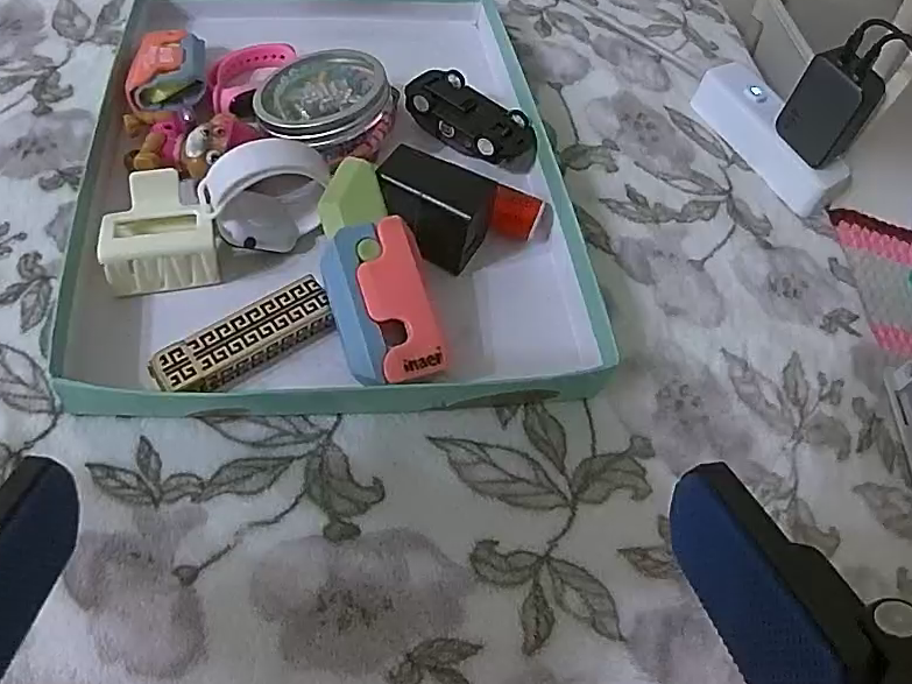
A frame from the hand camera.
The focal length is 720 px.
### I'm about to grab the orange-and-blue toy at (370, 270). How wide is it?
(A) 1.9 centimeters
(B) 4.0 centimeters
B

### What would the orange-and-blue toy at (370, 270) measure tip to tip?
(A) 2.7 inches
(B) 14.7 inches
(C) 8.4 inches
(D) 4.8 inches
A

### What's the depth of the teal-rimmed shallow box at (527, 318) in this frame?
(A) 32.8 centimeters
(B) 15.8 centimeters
A

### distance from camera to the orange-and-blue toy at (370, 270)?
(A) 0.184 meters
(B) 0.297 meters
B

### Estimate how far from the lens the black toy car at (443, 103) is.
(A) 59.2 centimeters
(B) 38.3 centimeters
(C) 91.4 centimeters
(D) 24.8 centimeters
B

